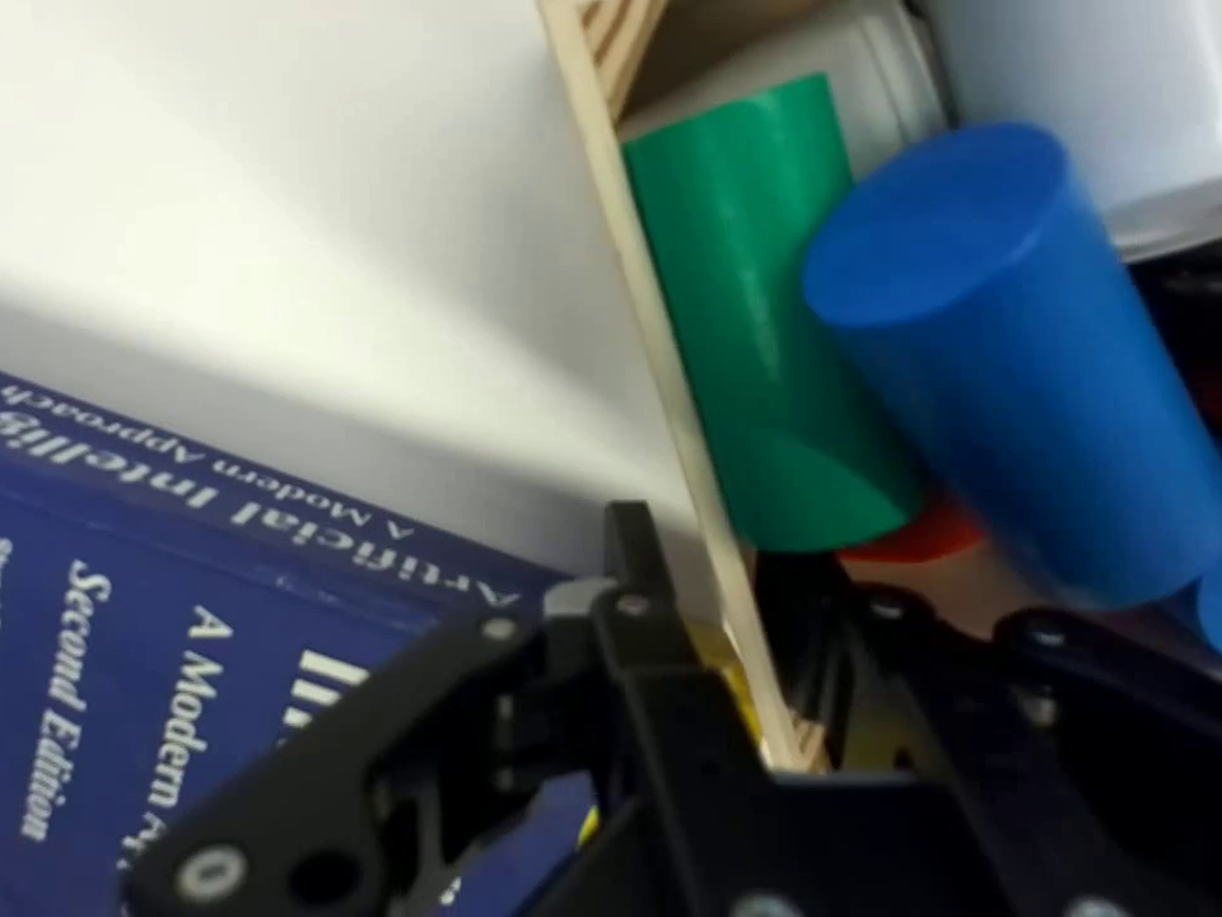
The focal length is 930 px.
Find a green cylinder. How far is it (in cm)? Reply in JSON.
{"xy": [741, 173], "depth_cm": 11.8}
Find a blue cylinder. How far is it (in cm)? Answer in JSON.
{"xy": [973, 294], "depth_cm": 10.1}
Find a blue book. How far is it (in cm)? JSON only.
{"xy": [45, 606], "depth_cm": 16.8}
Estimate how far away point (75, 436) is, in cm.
18.2
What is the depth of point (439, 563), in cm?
18.6
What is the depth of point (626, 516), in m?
0.158
